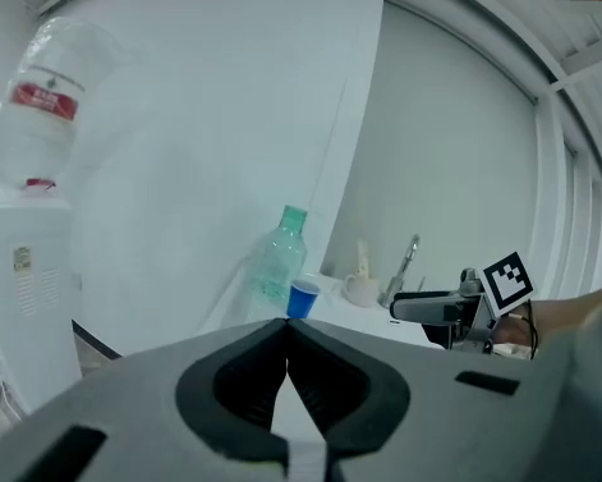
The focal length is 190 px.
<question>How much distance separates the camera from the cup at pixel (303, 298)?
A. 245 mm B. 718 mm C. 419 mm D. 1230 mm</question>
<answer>C</answer>
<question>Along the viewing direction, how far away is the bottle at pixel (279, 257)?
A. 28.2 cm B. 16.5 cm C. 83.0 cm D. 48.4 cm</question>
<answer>D</answer>
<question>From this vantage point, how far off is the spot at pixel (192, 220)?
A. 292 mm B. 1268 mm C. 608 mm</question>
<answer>C</answer>
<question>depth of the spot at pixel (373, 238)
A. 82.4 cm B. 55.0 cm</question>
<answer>A</answer>
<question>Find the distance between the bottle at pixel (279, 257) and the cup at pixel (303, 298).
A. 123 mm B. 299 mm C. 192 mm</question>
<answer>A</answer>
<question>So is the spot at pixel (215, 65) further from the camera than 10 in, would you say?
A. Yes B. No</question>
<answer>A</answer>
